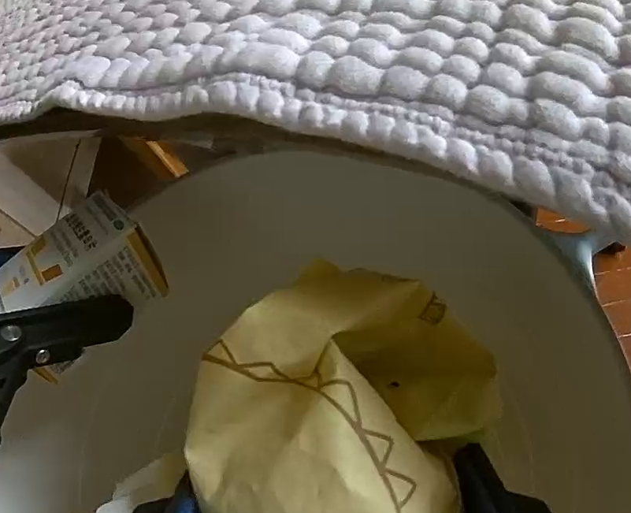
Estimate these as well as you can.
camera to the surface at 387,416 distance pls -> The depth is 90 mm.
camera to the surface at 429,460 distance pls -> The depth is 90 mm.
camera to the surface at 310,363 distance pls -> The depth is 94 mm.
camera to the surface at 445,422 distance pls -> The depth is 96 mm.
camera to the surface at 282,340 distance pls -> The depth is 98 mm.
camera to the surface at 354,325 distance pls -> The depth is 98 mm.
